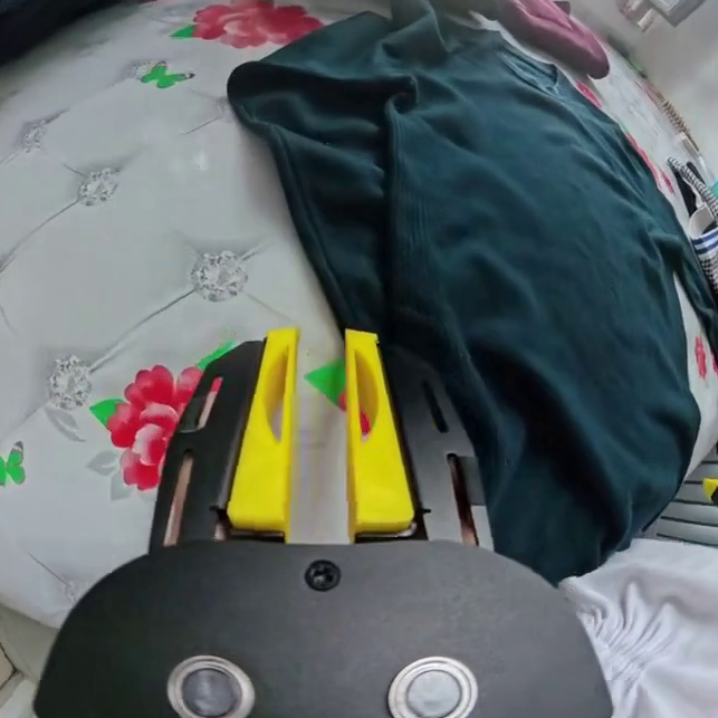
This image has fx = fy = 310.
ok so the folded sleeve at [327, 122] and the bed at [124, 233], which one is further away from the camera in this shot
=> the folded sleeve
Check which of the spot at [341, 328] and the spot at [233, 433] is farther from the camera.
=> the spot at [341, 328]
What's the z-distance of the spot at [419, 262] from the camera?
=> 190 mm
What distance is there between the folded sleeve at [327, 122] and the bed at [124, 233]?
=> 163 mm
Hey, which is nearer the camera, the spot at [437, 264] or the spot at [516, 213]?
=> the spot at [437, 264]
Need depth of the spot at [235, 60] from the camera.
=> 186 mm
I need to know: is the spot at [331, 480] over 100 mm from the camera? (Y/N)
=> Y
